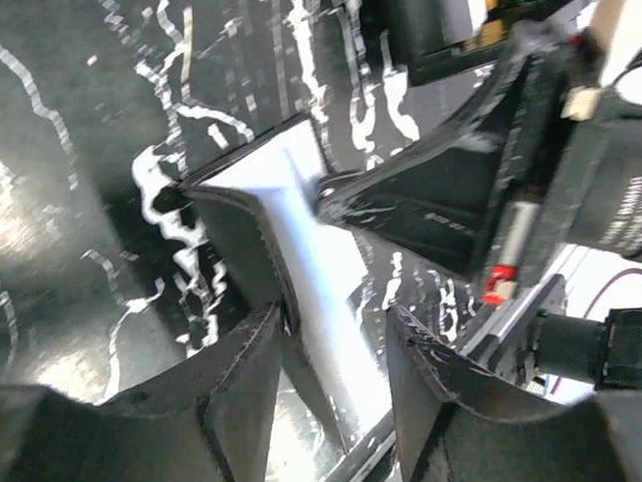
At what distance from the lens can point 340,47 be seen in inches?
9.94

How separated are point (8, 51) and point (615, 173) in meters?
0.203

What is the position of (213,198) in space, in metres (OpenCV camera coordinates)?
(-0.042, -0.017, 0.185)

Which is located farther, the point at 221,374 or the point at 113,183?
the point at 113,183

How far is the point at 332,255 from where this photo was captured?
25.2 centimetres

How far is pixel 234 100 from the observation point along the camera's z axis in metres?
0.206

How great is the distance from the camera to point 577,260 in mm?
564

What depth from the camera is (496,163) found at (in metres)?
0.180

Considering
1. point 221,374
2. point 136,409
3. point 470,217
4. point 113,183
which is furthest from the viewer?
point 470,217

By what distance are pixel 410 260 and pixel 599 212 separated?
0.156 meters

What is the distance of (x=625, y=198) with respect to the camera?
0.523 feet

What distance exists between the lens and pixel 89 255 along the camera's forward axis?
16.6 cm

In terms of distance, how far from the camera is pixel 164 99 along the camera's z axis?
18.3 centimetres

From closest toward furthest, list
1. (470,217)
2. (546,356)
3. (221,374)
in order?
(221,374)
(470,217)
(546,356)

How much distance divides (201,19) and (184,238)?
90 millimetres

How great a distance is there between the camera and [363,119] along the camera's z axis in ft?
0.885

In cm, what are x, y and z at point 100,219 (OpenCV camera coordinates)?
(-7.9, -0.8, 16.8)

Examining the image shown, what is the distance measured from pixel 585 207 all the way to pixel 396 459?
0.733ft

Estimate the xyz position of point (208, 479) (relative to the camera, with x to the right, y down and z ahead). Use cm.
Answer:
(-1.8, 3.7, 7.1)

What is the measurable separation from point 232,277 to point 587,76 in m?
0.156

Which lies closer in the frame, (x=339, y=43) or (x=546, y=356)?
(x=339, y=43)

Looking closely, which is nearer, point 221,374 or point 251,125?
point 221,374

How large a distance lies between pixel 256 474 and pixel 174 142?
129mm
